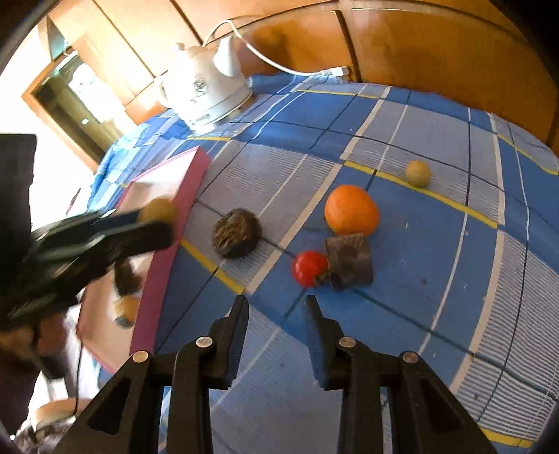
Tell me the width of the red tomato in the real world. Report lengths in cm.
2 centimetres
the dark wrinkled fruit at pixel (237, 232) how wide
Report lengths in cm.
4 centimetres
So how far is the white electric kettle at pixel (204, 87) from the red tomato at pixel (309, 264) in cm?
34 centimetres
So which is further, the red tomato or the dark wrinkled fruit at pixel (237, 232)?
the dark wrinkled fruit
In this image, which is closer: the white electric kettle or the small tan ball at pixel (418, 172)?
the small tan ball
